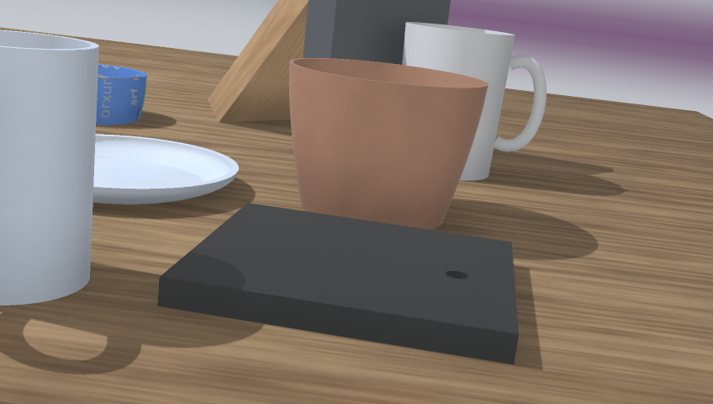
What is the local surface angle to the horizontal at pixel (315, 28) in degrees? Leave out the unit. 90
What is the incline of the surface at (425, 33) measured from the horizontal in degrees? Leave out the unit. 88
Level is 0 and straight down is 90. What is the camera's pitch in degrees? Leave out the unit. 14
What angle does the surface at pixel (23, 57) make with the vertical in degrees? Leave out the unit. 0
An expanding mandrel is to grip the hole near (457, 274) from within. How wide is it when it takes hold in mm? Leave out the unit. 11
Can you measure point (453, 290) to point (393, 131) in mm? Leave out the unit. 128
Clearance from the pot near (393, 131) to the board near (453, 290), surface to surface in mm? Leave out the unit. 23
